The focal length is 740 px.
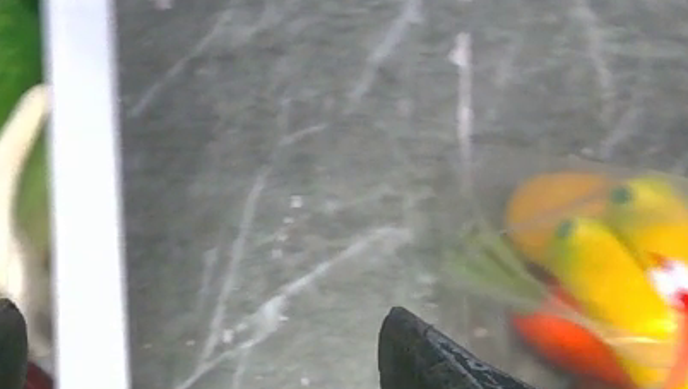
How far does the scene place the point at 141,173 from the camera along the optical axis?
0.39 m

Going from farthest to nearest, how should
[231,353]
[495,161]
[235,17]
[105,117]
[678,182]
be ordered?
[678,182], [495,161], [235,17], [231,353], [105,117]

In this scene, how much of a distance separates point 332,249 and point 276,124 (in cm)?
7.7

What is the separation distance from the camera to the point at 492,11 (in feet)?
1.53

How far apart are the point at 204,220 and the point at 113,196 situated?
0.15 meters

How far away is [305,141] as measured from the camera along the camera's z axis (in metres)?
0.42

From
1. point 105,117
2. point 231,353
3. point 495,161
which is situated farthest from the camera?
point 495,161

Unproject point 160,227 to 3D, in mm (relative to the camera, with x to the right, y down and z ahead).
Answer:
(-99, 18, 388)

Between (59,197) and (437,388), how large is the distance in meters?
0.17

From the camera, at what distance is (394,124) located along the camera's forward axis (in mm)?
438

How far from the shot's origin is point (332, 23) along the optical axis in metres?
0.44

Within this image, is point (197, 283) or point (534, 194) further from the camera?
point (534, 194)

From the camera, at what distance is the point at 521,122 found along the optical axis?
0.46m

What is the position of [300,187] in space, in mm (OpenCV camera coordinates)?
(-26, -4, 415)

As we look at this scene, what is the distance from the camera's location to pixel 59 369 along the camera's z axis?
0.23 m

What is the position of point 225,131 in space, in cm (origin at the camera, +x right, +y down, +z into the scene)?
(-6.7, -3.5, 40.7)

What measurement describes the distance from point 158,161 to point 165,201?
0.02 meters

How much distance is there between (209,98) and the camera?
407 mm

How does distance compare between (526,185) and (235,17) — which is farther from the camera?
(526,185)

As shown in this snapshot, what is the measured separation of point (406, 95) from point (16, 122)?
0.24 metres

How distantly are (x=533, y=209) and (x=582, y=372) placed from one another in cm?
9.2

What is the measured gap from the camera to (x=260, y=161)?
0.41m
